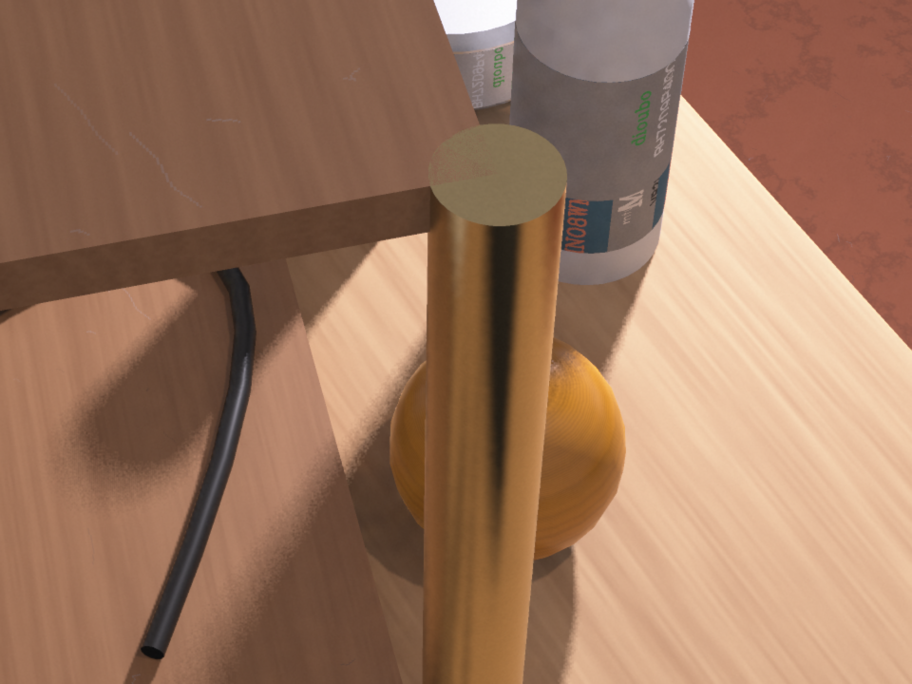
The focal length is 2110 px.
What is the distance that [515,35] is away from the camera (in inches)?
23.49

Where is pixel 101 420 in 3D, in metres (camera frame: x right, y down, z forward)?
(-0.101, 0.022, 0.599)

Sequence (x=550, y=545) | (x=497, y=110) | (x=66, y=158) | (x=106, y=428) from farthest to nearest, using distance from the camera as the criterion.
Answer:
1. (x=497, y=110)
2. (x=106, y=428)
3. (x=550, y=545)
4. (x=66, y=158)

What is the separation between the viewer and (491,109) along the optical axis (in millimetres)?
694

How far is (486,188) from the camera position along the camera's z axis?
30.9 cm

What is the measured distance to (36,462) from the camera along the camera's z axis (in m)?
0.590

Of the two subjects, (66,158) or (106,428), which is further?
(106,428)

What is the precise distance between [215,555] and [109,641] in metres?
0.037

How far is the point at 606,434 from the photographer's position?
556 mm

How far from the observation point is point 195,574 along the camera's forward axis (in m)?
0.565

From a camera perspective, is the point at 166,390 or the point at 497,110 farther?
the point at 497,110

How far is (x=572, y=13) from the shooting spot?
56.7 cm

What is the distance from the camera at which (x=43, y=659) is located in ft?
1.809

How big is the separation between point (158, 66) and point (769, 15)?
5.207 feet

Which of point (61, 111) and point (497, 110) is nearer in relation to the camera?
point (61, 111)

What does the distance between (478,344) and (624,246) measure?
1.040 ft

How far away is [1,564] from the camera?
569 millimetres

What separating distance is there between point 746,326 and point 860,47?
125.0 cm

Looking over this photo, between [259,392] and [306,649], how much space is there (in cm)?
8.6

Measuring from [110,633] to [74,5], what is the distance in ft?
0.859

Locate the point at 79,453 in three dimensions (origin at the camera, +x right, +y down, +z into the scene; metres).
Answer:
(-0.106, 0.031, 0.592)

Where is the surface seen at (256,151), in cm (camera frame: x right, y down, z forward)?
(-2.9, -2.8, 31.2)

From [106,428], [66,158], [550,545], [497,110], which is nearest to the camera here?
[66,158]
